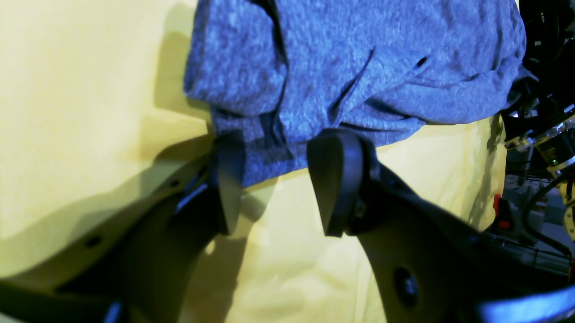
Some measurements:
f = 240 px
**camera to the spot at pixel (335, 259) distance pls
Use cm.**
About 19.3 centimeters

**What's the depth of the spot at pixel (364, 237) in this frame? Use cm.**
About 9.0 centimeters

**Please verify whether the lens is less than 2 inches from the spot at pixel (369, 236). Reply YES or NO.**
NO

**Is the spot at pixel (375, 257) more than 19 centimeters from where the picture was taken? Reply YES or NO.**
NO

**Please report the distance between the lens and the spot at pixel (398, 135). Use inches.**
About 8.3 inches

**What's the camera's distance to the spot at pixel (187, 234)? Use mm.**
About 77 millimeters

